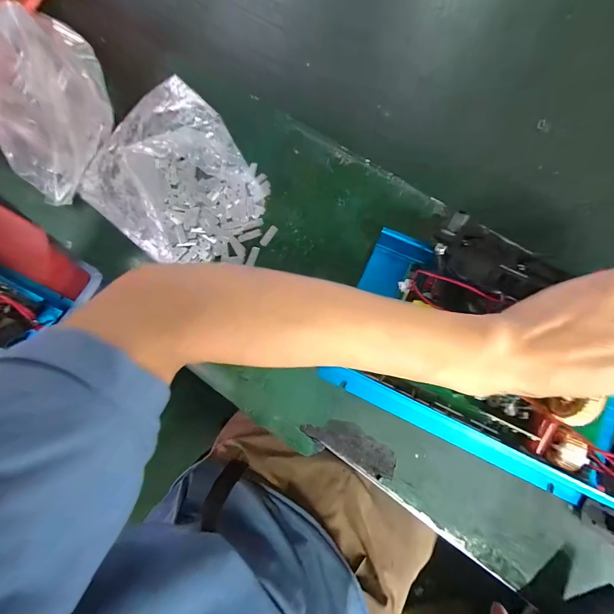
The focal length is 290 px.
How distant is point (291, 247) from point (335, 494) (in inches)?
13.59

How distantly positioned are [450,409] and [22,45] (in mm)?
497

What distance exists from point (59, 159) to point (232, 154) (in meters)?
0.198

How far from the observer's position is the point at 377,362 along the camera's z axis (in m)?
0.211

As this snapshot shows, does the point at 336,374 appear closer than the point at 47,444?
No

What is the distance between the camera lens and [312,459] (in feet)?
1.387

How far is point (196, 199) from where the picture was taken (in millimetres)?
342

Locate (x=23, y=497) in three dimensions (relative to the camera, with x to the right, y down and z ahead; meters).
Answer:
(-0.115, 0.077, 0.117)

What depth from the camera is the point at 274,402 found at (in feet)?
1.008

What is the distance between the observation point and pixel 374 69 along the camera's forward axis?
45.4 cm

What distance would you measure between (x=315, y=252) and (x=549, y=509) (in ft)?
1.090

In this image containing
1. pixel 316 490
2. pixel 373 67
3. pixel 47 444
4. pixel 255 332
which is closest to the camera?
pixel 47 444

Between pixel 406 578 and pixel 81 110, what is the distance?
71.8 cm

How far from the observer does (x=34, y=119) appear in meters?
0.341

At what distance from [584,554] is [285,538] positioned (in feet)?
0.966

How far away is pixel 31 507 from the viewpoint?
0.389 ft

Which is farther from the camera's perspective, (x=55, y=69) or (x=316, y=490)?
(x=316, y=490)

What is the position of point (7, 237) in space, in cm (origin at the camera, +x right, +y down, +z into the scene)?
(-66.7, -15.5, 64.3)

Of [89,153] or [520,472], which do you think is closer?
[520,472]

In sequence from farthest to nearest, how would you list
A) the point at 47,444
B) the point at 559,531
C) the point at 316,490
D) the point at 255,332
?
the point at 316,490
the point at 559,531
the point at 255,332
the point at 47,444

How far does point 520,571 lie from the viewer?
261mm

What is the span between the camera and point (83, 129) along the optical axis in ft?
1.047

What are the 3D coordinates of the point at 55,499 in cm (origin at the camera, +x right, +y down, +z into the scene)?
(-10.9, 8.3, 12.5)
